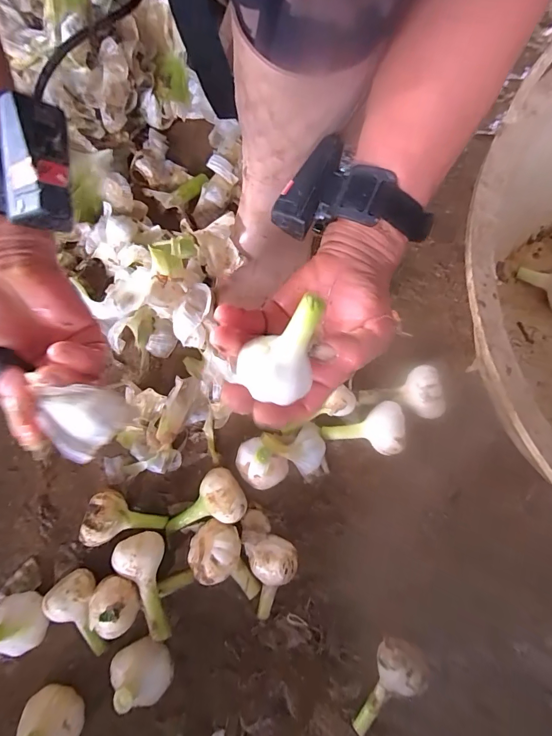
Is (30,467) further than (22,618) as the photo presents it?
Yes

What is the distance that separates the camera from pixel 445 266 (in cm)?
45.2

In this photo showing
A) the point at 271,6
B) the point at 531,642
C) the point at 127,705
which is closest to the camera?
the point at 271,6

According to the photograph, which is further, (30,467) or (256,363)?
(30,467)

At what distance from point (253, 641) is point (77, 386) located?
10.54 inches

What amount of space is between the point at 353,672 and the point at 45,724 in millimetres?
240

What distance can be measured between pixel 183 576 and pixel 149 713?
0.104m

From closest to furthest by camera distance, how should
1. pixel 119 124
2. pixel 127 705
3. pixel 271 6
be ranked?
pixel 271 6
pixel 127 705
pixel 119 124

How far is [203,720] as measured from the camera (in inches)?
12.44

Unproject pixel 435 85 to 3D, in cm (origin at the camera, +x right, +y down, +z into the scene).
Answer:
(9.4, -16.6, 22.8)

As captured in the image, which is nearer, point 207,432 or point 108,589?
point 108,589

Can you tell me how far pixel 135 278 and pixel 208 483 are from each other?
20.3 cm

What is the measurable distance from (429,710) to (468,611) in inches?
3.29

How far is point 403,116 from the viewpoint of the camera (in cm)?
24.0

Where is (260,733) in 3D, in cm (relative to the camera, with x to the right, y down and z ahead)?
(-1.2, 29.5, 31.3)

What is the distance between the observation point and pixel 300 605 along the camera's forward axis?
1.126 ft

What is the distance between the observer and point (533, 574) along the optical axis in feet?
1.172

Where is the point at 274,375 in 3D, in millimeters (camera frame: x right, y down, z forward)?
(-1, 4, 220)

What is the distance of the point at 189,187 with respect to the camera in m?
0.466

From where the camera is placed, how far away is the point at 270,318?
0.273 meters

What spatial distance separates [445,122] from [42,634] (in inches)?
18.87

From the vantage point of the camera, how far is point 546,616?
0.344 metres

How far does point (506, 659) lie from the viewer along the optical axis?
0.334 meters
